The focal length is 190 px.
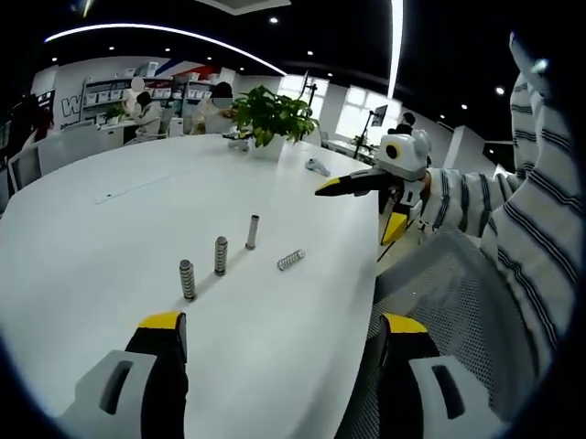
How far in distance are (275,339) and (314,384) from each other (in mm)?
68

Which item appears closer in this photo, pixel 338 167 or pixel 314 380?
pixel 314 380

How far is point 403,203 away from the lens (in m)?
0.23

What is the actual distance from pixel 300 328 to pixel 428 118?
5999 mm

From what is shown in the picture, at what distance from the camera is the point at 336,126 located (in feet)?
16.28

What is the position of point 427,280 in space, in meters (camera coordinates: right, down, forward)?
(0.216, 0.082, 0.236)

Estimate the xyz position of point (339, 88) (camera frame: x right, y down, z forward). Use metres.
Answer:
(1.506, -4.120, 4.478)

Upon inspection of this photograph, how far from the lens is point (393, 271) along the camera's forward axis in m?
0.30

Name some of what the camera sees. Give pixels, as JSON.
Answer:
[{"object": "mesh chair", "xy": [449, 284]}]

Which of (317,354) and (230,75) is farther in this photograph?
(230,75)

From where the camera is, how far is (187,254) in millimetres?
258

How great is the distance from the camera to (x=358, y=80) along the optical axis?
399.4 cm

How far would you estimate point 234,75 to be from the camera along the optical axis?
4983 millimetres

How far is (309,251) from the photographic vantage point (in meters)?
0.34

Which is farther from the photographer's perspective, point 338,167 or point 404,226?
point 338,167

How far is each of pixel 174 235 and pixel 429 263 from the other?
0.42 m

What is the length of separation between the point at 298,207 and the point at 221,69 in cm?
672.9

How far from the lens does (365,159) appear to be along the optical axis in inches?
115.94
